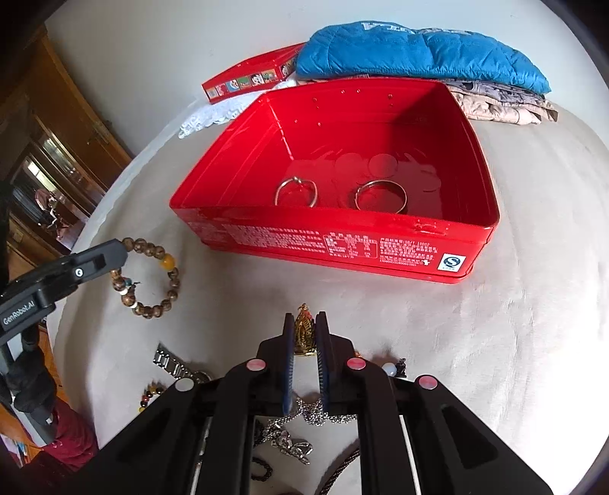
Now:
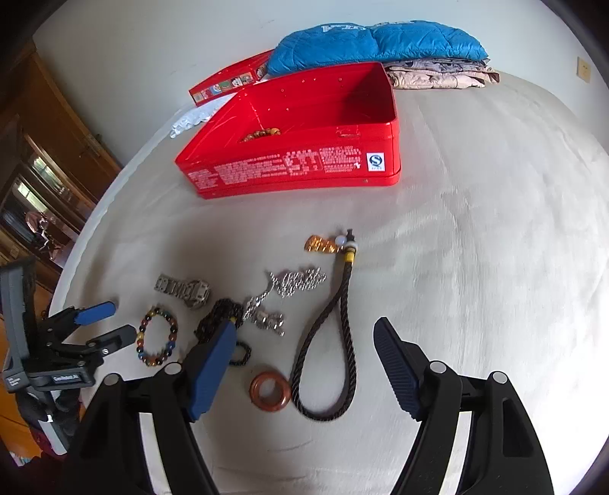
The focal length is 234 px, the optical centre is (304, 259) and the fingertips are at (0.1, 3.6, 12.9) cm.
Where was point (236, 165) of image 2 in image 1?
[253, 230]
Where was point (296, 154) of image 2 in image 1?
[344, 237]
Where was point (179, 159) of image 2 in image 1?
[174, 200]
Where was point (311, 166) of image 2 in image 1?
[361, 252]
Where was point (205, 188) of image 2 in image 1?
[210, 240]
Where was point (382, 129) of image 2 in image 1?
[476, 232]
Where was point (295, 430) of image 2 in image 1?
out of view
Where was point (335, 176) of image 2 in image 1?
[391, 267]
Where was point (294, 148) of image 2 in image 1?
[343, 230]
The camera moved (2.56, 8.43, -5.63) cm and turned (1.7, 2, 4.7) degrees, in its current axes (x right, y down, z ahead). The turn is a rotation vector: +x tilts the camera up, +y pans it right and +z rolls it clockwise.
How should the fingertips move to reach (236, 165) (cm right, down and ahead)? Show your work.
Match in image 1: (253, 230)
Lens distortion: too large to triangulate
Depth ≈ 22.2 cm
Right of the camera ≈ -7.0 cm
Down from the camera ≈ -9.7 cm
From the fingertips = (right, down, depth) − fingertips = (-7.0, -9.7, 22.2) − (0.1, 3.6, 12.9) = (-7.1, -13.3, 9.3) cm
Is that point where the fingertips would close? no
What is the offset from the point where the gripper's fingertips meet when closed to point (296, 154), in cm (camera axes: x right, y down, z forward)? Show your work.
Match in image 1: (344, 237)
Lens distortion: too large to triangulate
Depth ≈ 19.7 cm
Right of the camera ≈ -0.7 cm
Down from the camera ≈ -9.5 cm
From the fingertips = (right, down, depth) − fingertips = (-0.7, -9.5, 19.7) − (0.1, 3.6, 12.9) = (-0.8, -13.1, 6.8) cm
Is that point where the fingertips would close? no
